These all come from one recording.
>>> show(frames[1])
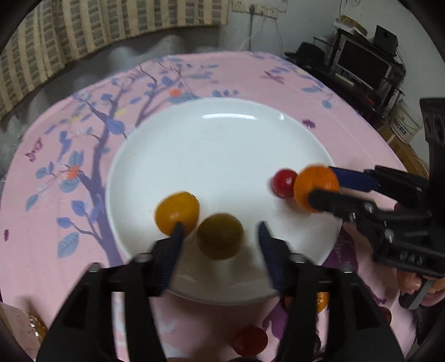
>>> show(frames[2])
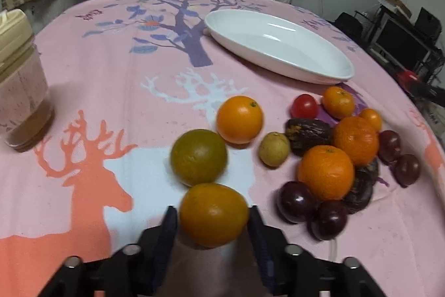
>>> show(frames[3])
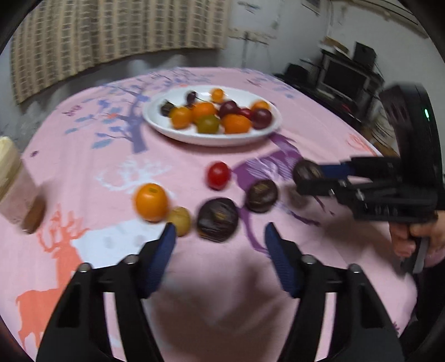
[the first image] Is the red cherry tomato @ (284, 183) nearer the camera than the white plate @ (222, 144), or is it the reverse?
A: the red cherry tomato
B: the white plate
A
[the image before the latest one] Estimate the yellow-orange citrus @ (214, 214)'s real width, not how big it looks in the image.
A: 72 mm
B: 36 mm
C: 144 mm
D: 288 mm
B
